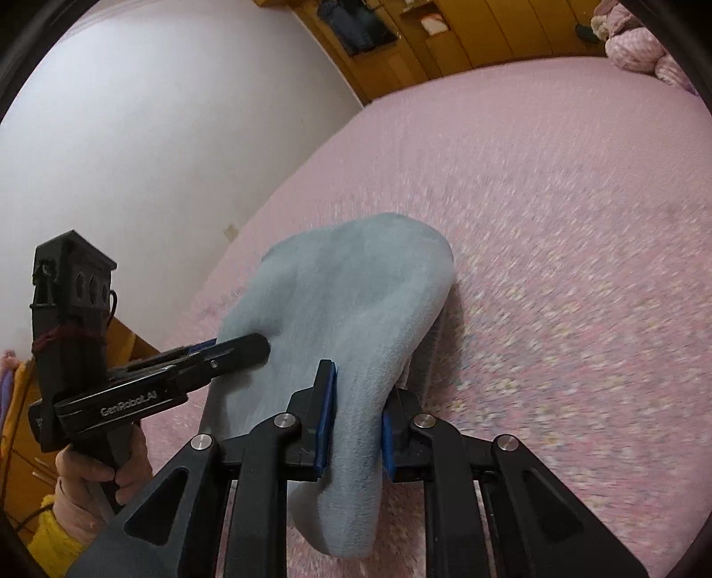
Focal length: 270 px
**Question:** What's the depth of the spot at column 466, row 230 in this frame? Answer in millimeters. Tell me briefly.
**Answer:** Looks like 255 mm.

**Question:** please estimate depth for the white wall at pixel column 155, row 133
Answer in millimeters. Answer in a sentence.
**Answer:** It's roughly 1036 mm from the lens.

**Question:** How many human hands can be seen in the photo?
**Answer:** There is one human hand in view.

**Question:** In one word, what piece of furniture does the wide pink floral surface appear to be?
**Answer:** Bed

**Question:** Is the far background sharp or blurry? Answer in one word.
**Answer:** Blurry

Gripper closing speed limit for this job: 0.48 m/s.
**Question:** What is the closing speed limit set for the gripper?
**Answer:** 0.48 m/s

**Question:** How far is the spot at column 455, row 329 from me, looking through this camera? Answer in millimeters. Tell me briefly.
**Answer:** 189 mm, roughly.

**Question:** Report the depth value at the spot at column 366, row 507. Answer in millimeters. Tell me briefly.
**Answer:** Around 80 mm.

